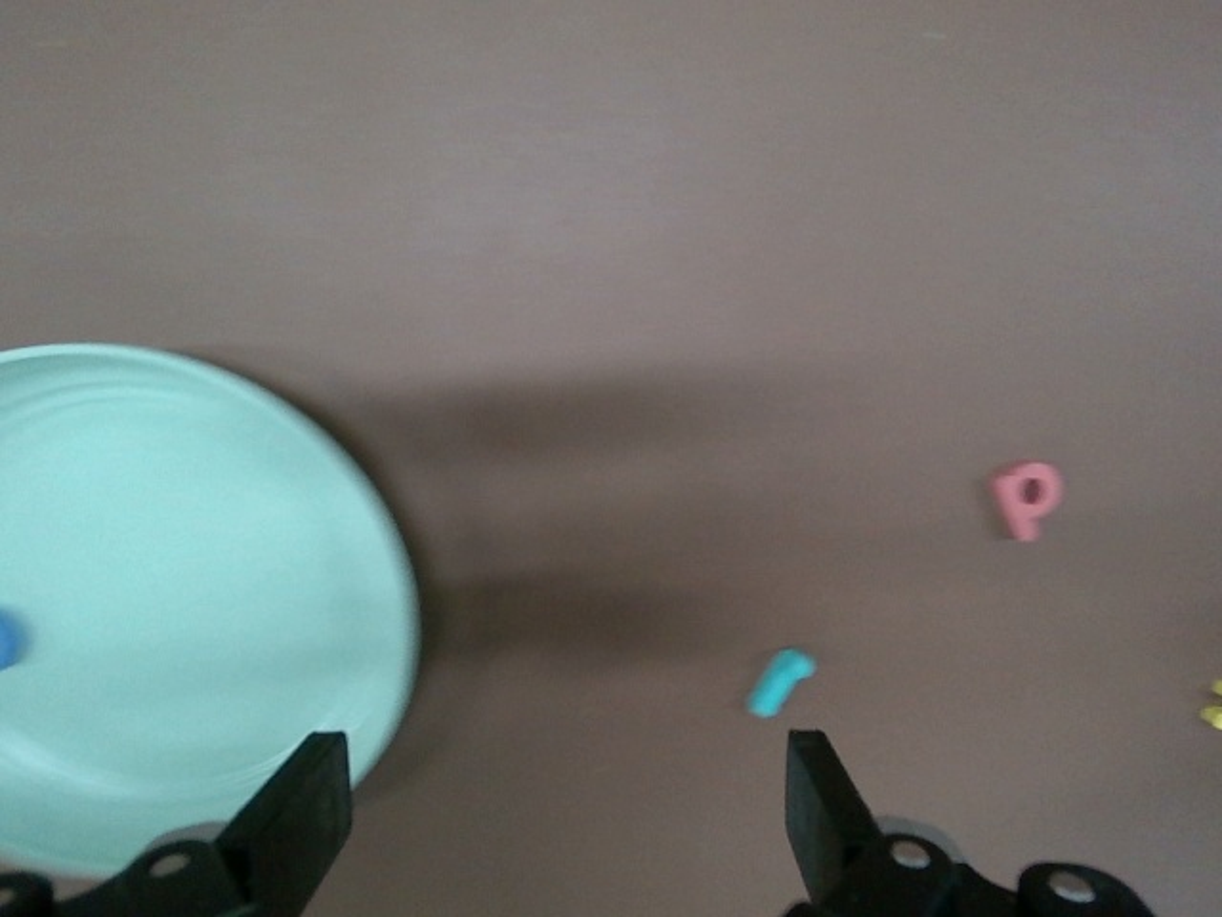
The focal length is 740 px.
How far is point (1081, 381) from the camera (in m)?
0.309
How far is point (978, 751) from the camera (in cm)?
34.3
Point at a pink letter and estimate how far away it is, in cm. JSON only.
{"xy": [1028, 488], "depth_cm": 31.5}
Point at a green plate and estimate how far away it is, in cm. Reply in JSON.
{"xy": [210, 591], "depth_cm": 27.9}
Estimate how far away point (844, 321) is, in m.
0.291
